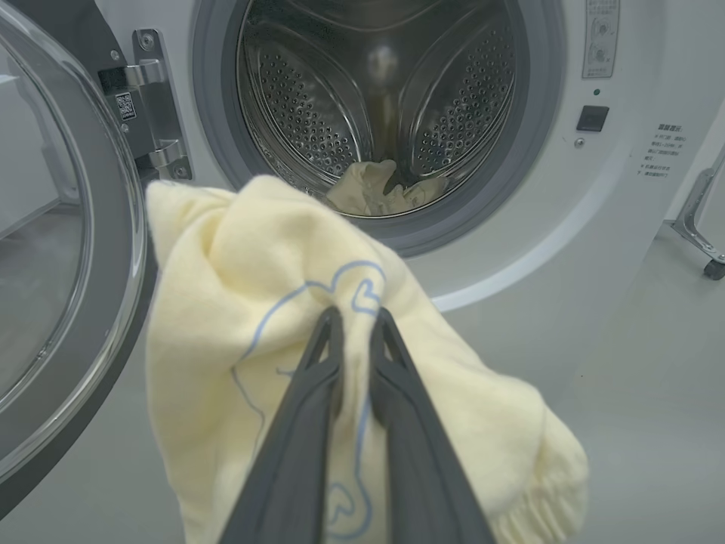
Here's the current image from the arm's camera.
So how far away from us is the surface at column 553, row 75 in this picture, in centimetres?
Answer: Approximately 30cm.
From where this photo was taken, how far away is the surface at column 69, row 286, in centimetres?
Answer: 28cm or so.
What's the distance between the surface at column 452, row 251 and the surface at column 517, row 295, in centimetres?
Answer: They're about 9cm apart.
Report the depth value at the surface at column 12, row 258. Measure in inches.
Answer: Around 9in.
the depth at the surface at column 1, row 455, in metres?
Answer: About 0.19m.
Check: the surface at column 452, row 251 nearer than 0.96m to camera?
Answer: Yes
